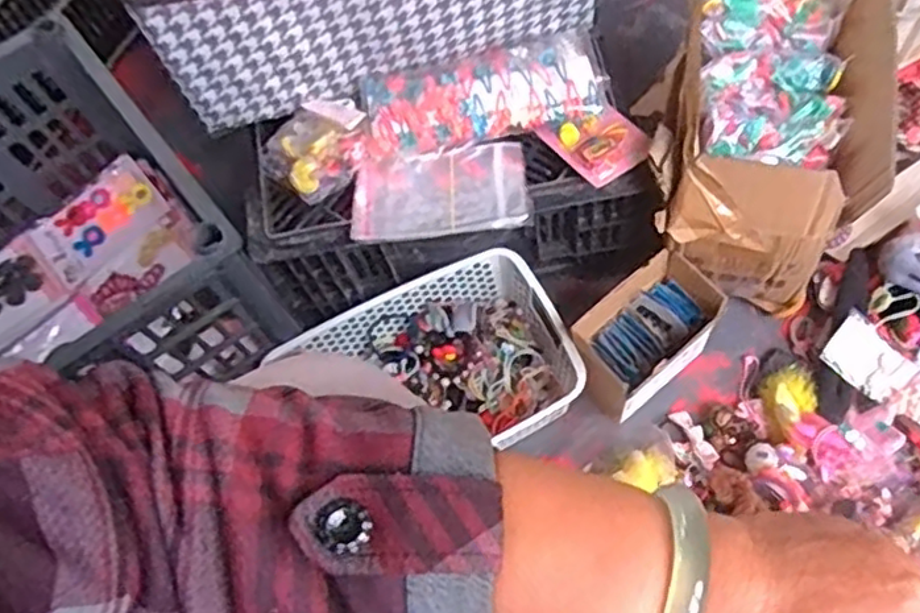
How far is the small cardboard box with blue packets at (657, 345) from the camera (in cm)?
80.1
